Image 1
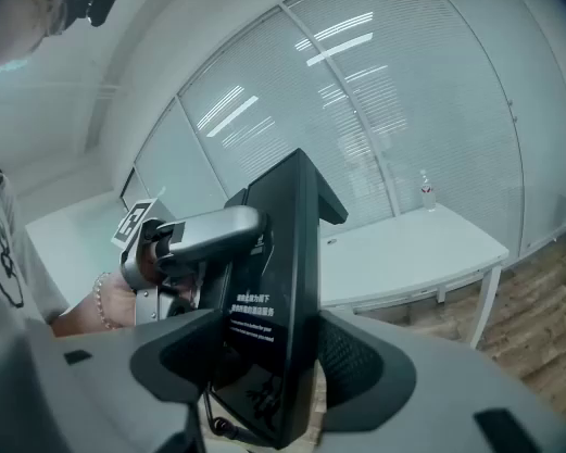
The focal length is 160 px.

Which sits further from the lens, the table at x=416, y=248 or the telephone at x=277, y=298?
table

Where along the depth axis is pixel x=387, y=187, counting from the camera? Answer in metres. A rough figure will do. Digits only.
0.91

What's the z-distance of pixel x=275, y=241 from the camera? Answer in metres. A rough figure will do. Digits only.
0.12

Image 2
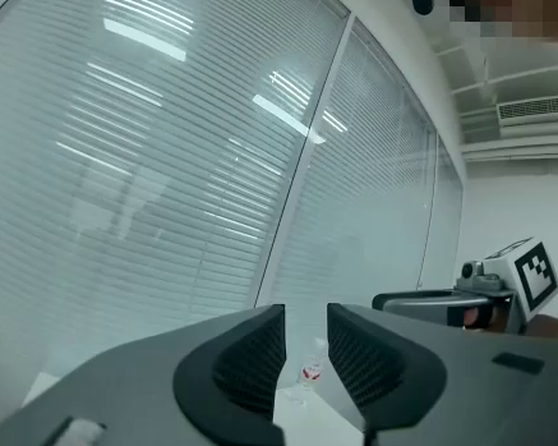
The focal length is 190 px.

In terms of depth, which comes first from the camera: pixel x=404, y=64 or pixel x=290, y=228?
pixel x=290, y=228

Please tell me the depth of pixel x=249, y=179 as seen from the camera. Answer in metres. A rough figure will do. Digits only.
0.51

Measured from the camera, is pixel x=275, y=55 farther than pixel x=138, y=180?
yes

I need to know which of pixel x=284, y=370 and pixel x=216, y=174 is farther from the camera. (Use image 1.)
pixel x=216, y=174

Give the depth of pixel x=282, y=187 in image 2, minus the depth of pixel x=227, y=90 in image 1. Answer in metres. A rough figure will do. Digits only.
-0.41

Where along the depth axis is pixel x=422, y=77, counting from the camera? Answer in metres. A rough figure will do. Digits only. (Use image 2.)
1.01

